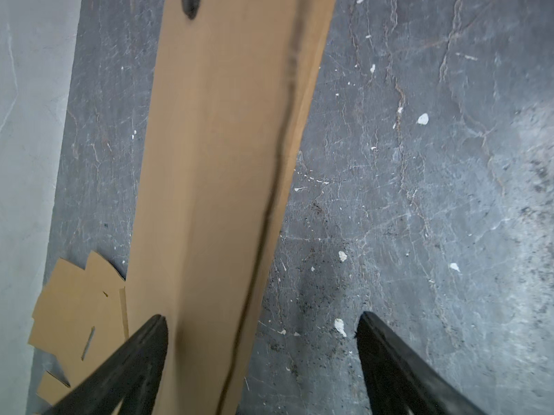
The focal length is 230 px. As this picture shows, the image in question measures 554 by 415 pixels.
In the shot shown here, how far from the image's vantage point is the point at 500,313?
157 mm

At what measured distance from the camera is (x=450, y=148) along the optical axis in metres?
0.169

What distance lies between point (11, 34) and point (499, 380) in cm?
71.0

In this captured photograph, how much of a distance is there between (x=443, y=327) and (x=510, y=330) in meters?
0.033

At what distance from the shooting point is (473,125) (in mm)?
164

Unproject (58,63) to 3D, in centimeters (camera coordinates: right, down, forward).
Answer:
(-41.5, -25.4, 40.2)

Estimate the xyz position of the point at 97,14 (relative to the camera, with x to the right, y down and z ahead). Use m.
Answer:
(-0.310, -0.311, 0.367)

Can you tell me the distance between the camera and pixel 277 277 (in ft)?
0.714

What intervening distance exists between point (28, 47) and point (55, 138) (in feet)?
0.474

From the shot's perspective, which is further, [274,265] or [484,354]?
[274,265]

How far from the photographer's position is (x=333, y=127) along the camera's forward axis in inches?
7.91

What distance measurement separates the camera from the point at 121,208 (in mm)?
316

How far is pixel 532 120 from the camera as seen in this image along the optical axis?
153 millimetres

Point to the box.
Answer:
[218,180]

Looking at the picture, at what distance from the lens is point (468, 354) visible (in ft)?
0.535

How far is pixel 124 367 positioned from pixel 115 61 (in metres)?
0.428

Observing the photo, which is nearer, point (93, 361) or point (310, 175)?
point (310, 175)

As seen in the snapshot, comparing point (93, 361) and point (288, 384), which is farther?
point (93, 361)
